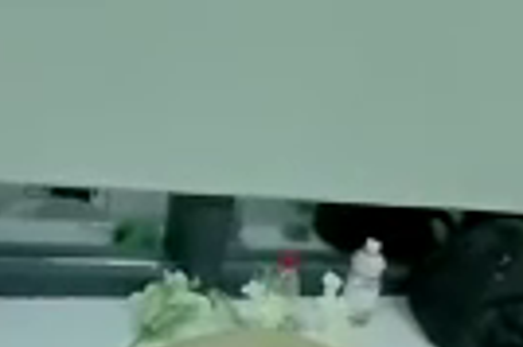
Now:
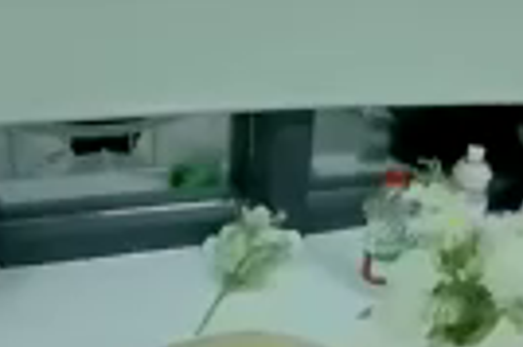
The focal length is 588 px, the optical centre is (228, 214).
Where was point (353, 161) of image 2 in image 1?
[278, 237]
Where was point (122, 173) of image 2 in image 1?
[75, 223]
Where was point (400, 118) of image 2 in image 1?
[323, 210]
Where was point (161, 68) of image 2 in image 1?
[106, 151]
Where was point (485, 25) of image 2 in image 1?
[388, 139]
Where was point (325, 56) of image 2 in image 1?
[244, 155]
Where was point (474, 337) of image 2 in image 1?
out of view
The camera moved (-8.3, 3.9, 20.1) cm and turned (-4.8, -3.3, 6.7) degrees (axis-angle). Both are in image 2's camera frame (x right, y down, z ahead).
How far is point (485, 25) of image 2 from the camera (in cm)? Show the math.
Same point in image 1: (388, 139)
Lens distortion: too large to triangulate
Depth by eye ≈ 101.2 cm
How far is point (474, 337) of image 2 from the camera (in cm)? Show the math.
Same point in image 1: out of view, so can't triangulate
Depth by eye ≈ 46.3 cm
